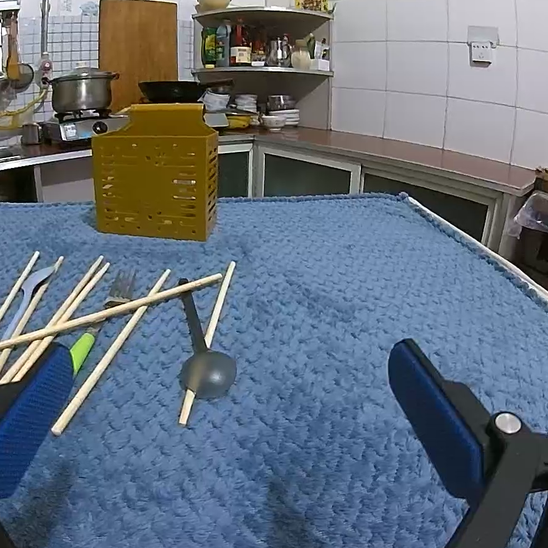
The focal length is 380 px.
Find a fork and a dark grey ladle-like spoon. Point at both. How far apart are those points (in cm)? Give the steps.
Fork: at (122, 286), depth ≈ 35.9 cm
Dark grey ladle-like spoon: at (208, 372), depth ≈ 23.6 cm
Gap in the image plane ≈ 9.8 cm
Depth gap = 35.9 - 23.6 = 12.3 cm
Distance = sqrt(gap in the image plane^2 + depth gap^2) = sqrt(9.8^2 + 12.3^2) = 15.7 cm
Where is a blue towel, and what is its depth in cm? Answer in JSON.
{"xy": [297, 504], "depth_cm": 15.2}
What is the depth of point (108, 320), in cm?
30.4
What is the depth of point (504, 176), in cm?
94.3
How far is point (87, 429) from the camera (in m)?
0.196
